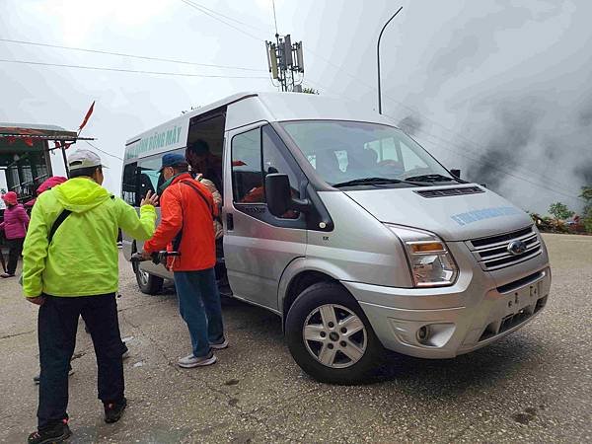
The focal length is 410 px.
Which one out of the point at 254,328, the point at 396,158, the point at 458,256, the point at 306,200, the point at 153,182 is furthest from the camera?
the point at 153,182

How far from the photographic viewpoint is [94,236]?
2.68 metres

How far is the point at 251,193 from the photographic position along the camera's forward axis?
374cm

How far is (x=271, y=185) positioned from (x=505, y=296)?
1.69 metres

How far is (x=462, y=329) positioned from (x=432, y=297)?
0.27 metres

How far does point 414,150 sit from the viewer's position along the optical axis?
3.90 metres

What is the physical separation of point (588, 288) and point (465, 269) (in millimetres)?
3791

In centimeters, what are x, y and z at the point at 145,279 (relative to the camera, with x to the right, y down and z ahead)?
(-232, 89, 640)

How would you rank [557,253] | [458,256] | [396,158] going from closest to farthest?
1. [458,256]
2. [396,158]
3. [557,253]

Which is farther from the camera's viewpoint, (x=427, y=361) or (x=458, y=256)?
(x=427, y=361)

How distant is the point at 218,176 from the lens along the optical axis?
501cm

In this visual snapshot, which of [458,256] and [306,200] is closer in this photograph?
[458,256]

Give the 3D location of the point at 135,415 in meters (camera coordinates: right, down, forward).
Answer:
(-1.11, 1.34, 2.86)

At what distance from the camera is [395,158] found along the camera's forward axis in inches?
145

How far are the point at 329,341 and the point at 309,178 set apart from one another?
1195mm

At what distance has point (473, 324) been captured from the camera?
2.51 meters

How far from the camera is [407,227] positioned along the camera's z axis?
2582 millimetres

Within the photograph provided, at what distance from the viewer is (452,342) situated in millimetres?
2514

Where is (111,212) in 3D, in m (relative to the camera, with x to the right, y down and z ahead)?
(-1.24, -0.06, 2.79)

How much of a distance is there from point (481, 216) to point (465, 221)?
20 cm

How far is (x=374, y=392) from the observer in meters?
2.89

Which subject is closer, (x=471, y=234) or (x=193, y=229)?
(x=471, y=234)

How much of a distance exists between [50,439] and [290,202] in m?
2.14
